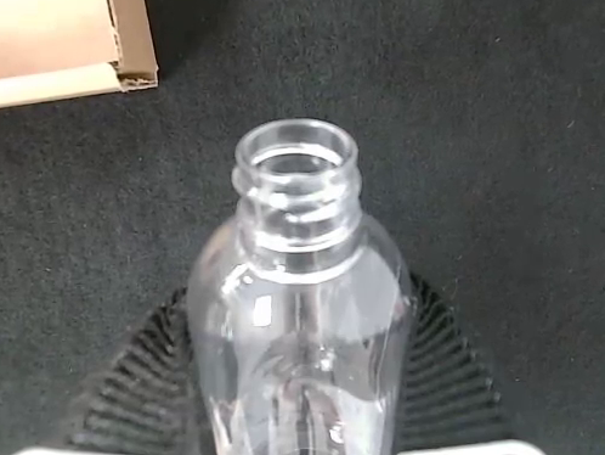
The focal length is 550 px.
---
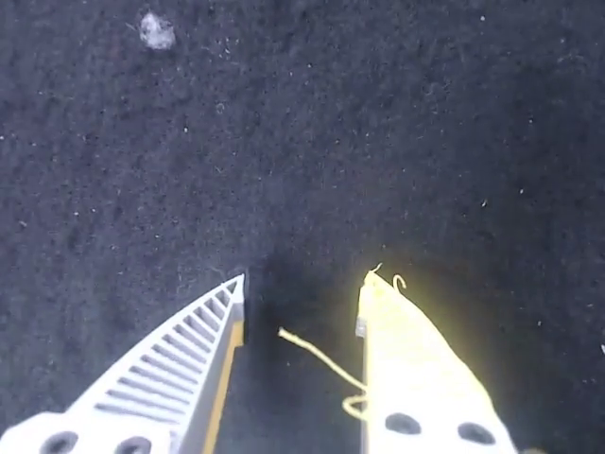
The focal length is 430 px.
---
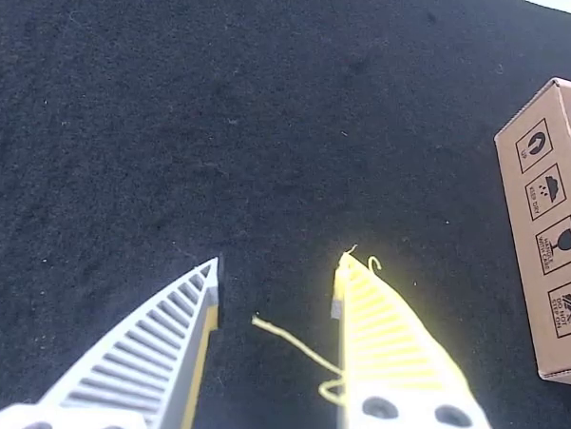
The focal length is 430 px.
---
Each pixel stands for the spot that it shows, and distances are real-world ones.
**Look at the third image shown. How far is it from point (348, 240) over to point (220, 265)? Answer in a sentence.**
The distance from point (348, 240) to point (220, 265) is 6.7 cm.

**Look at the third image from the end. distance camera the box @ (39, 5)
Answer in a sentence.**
Relative to the camera, the box @ (39, 5) sits at a depth of 19.0 cm.

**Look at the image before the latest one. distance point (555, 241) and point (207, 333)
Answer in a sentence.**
The vector from point (555, 241) to point (207, 333) has a length of 11.5 cm.

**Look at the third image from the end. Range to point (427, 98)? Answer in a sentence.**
The distance between the lens and point (427, 98) is 20.5 cm.

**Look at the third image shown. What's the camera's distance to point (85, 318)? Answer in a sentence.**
The depth at point (85, 318) is 17.2 cm.

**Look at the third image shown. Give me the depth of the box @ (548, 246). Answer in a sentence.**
Judging by eye, the box @ (548, 246) is 22.2 cm from the camera.

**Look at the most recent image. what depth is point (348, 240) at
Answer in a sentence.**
Point (348, 240) lies at roughly 22.2 cm from the camera.

